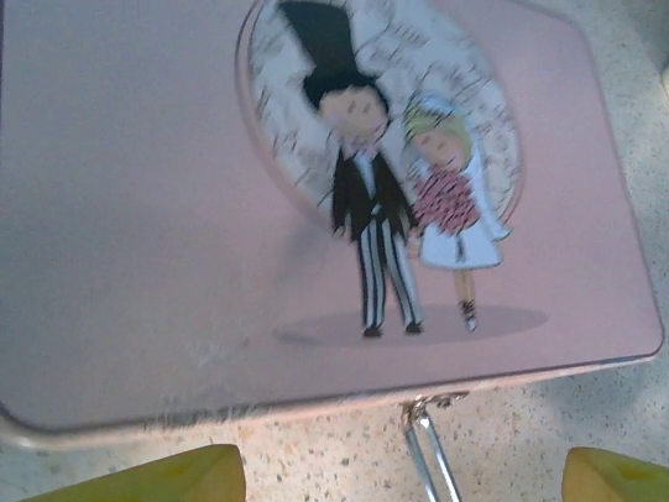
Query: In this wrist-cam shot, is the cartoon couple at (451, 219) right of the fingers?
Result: Yes.
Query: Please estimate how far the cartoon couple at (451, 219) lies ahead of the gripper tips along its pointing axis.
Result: About 101 millimeters along the axis.
